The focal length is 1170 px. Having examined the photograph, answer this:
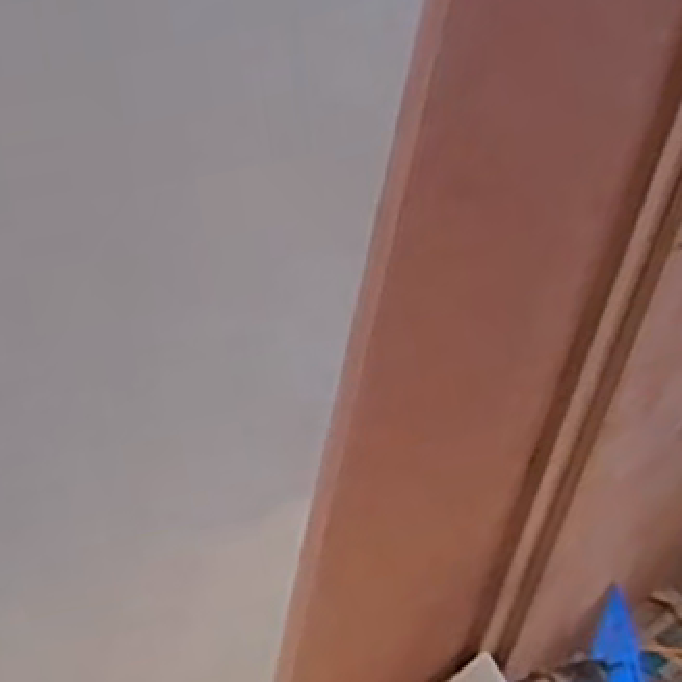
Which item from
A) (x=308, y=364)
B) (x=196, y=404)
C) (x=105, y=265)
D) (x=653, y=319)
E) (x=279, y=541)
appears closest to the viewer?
(x=105, y=265)

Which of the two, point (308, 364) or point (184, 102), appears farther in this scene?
point (308, 364)

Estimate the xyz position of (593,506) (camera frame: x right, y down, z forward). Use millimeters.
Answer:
(305, 204, 1460)

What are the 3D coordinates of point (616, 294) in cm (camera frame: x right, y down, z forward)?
(27.5, -4.4, 123.9)

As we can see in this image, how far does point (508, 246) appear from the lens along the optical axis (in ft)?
3.442

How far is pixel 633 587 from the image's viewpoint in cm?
172.2

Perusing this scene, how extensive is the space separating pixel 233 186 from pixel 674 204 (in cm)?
65.1

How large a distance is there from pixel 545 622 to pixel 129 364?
3.332 ft

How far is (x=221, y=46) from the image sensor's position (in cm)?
65.2

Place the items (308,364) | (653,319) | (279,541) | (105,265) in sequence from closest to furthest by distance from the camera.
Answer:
(105,265), (308,364), (279,541), (653,319)

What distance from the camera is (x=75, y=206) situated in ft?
2.023

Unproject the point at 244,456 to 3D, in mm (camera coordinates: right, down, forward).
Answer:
(-71, 84, 850)

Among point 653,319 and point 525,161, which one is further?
point 653,319

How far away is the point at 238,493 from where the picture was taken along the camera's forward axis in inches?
34.26

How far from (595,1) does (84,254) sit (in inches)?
20.14

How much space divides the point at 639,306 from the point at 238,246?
25.91 inches

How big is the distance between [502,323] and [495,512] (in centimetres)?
29.1

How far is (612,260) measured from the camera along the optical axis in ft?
3.941

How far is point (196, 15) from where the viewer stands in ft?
2.077

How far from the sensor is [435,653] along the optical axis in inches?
54.23

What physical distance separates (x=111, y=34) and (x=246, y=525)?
42.1 cm

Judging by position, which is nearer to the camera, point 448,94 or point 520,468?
point 448,94

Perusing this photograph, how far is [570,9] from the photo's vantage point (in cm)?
93.7
